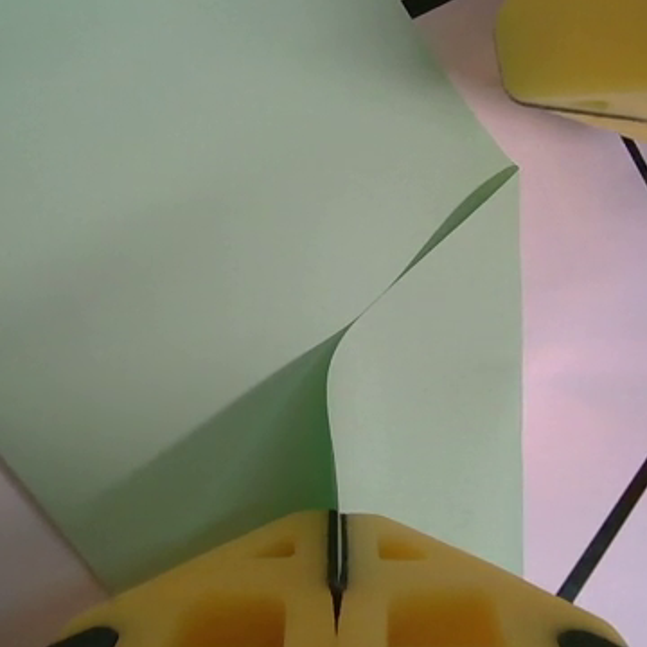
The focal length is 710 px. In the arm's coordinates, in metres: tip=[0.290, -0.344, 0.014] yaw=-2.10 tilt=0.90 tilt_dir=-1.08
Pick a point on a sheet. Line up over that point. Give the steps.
Sheet: pixel (117, 126)
Spot straight below the gripper: (314, 547)
Gap right in the picture ≈ -0.032 m
Gap up in the picture ≈ 0.055 m
Picture right, in the arm's axes = (cos(yaw), sin(yaw)) = (cos(-2.10), sin(-2.10)) = (-0.505, -0.863)
Picture up, in the arm's axes = (-sin(yaw), cos(yaw)) = (0.863, -0.505)
Move = gap right × picture right + gap up × picture up = -0.032 × (-0.505, -0.863) + 0.055 × (0.863, -0.505) = (0.064, 0.000) m
Target = tip + move = (0.290, -0.344) + (0.064, 0.000) = (0.354, -0.344) m
Length of the move = √(0.064² + 0.000²) = 0.064 m
Lined up before moving (within 0.02 m)? 0.064 ≥ 0.02, so no
